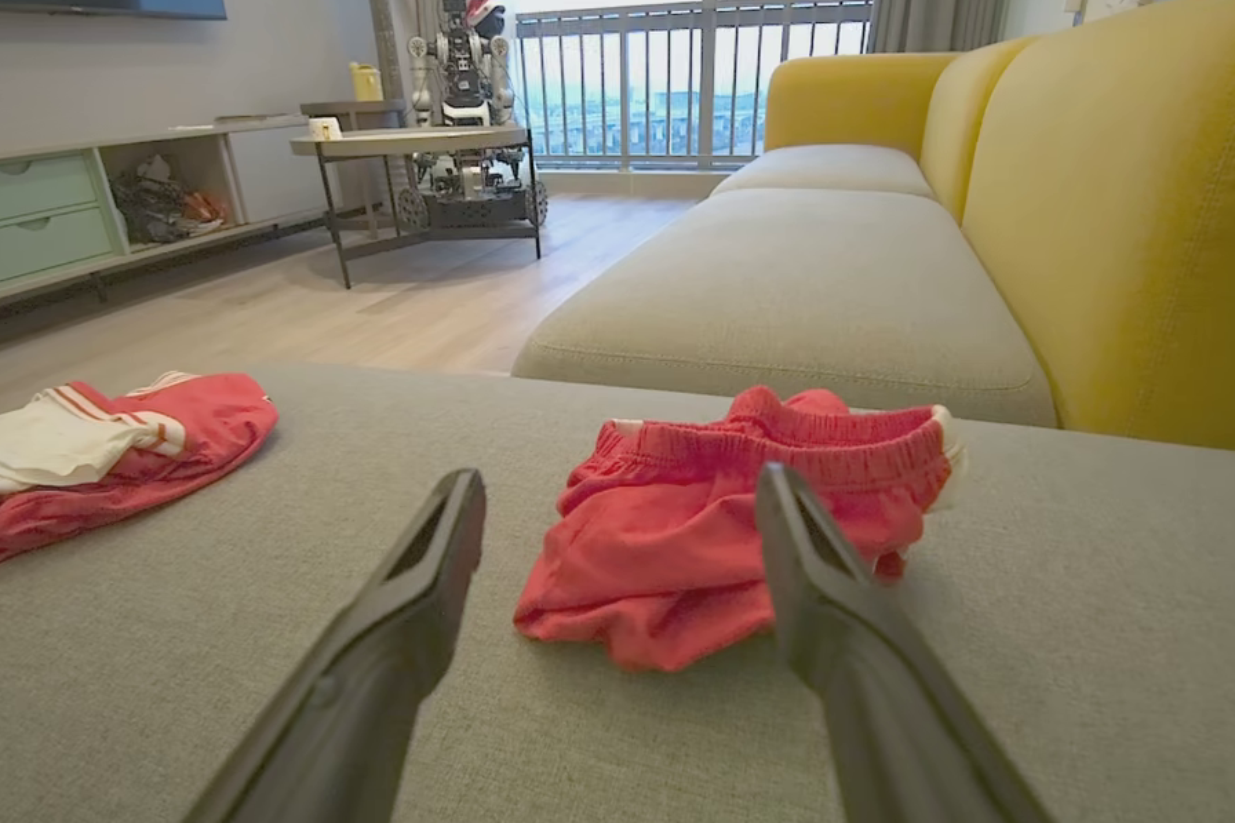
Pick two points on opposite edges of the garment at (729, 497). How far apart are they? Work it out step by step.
True span ≈ 8.1 cm
Opposite edges: (712, 423), (761, 631)
Apparent span = √((761 − 712)² + (631 − 423)²) = 214 px
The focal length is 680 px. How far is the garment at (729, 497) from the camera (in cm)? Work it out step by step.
Depth = focal length × true span / apparent span = 680 × 8.1 / 214 = 25.7 cm
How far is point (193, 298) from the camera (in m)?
2.251
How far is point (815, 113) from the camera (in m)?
2.711
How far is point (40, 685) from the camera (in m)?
0.284
